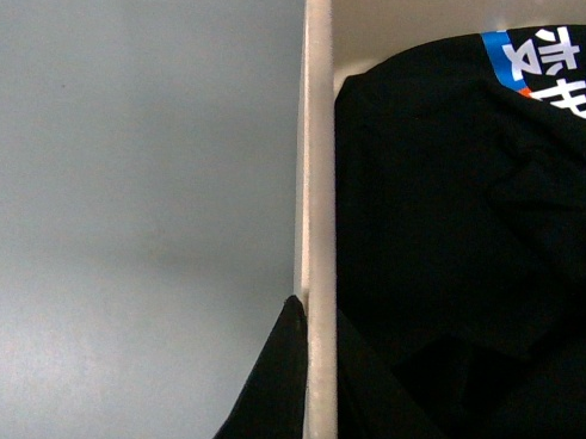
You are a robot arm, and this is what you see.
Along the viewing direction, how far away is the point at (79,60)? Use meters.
0.294 meters or so.
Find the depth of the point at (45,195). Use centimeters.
I'd say 27.9 centimeters.
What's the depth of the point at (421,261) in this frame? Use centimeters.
Roughly 23.3 centimeters.
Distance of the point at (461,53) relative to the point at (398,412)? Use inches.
I get 8.7 inches.
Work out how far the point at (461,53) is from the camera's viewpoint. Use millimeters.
Depth: 247 millimeters.
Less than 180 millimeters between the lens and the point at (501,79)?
no
